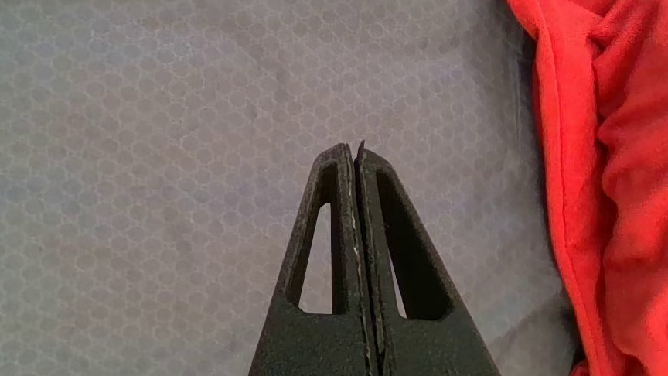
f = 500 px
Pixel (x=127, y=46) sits 20.1 centimetres from the camera.
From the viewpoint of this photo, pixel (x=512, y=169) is 26.4 centimetres away.
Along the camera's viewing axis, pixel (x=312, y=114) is 23.1 centimetres out.
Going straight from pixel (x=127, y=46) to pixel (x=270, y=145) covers 7.3 centimetres.
